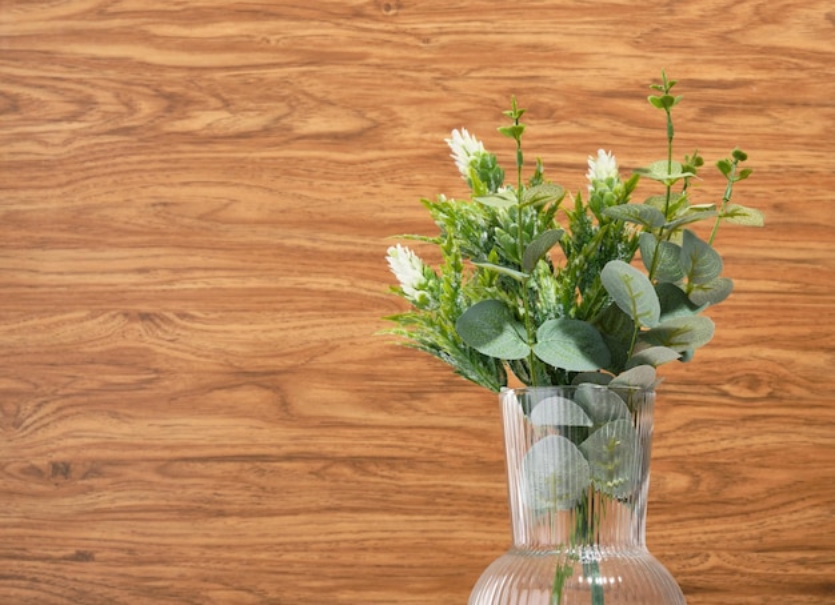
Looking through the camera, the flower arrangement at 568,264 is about 42 in away.
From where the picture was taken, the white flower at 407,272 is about 42 in away.
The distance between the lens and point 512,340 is 41 in.
